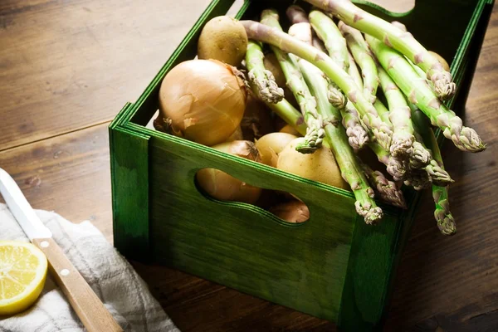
Prompt: what depth is the potato near (311, 164) at
(Unit: metres)
Response: 1.068 meters

Prompt: Which of the yellow onion near (202, 100) and the surface at (63, 86) is the camera farther from?
Response: the surface at (63, 86)

Prompt: Say how far the surface at (286, 42) is from the surface at (250, 284). (Unit: metres)
Response: 0.246 meters

Prompt: What is the distance between the camera and the crate side panel near (250, 237) in metres?
Response: 1.119 meters

Prompt: Estimate the distance between the camera and the asparagus tip near (385, 188). (Unit: metres)
Response: 1.028 meters

Prompt: Need depth of the surface at (250, 284) from the camera. (Unit: metres)
Response: 1.168 meters

